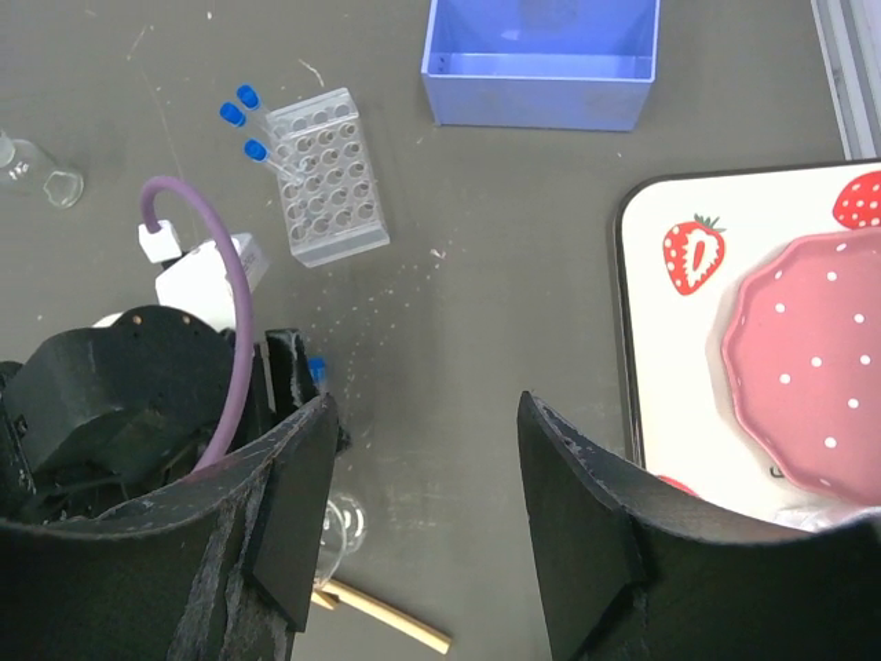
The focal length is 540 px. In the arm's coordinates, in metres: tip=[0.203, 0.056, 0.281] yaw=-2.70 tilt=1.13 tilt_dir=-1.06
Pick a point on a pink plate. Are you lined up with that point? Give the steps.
Pink plate: at (803, 338)
Where the gripper would land if lowered vertically: (486, 449)
Offset right in the picture: about 0.232 m
Offset up in the picture: about 0.076 m
Picture right, in the arm's axes = (cos(yaw), sin(yaw)) = (cos(-2.70), sin(-2.70)) = (-0.904, -0.427)
Picture up, in the arm's axes = (-sin(yaw), cos(yaw)) = (0.427, -0.904)
Move = offset right * picture right + offset up * picture up = 0.232 * (-0.904, -0.427) + 0.076 * (0.427, -0.904) = (-0.177, -0.168) m
Target = tip + move = (0.203, 0.056) + (-0.177, -0.168) = (0.026, -0.112) m
Distance to move = sqrt((-0.177)^2 + (-0.168)^2) = 0.244 m
Lined up (within 0.02 m)? 0.244 >= 0.02, so no
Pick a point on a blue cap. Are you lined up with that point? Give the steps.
Blue cap: at (245, 92)
Where the gripper would land if lowered vertically: (486, 449)
Offset right in the picture: about -0.169 m
Offset up in the picture: about 0.258 m
Picture right, in the arm's axes = (cos(yaw), sin(yaw)) = (cos(-2.70), sin(-2.70)) = (-0.904, -0.427)
Picture up, in the arm's axes = (-sin(yaw), cos(yaw)) = (0.427, -0.904)
Move = offset right * picture right + offset up * picture up = -0.169 * (-0.904, -0.427) + 0.258 * (0.427, -0.904) = (0.263, -0.161) m
Target = tip + move = (0.203, 0.056) + (0.263, -0.161) = (0.466, -0.105) m
Distance to move = sqrt(0.263^2 + (-0.161)^2) = 0.308 m
Lined up (within 0.02 m)? 0.308 >= 0.02, so no
